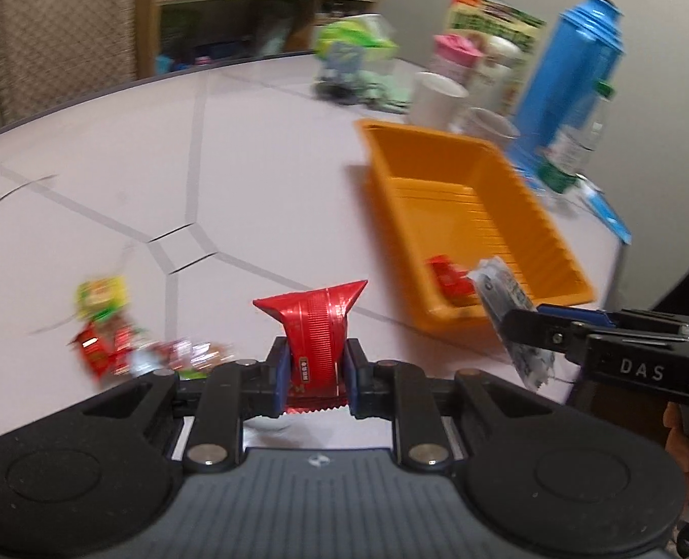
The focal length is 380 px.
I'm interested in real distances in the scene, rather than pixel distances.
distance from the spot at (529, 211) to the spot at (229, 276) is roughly 35.3 cm
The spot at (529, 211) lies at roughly 42.3 cm from the camera.
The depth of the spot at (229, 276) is 32.9 cm.
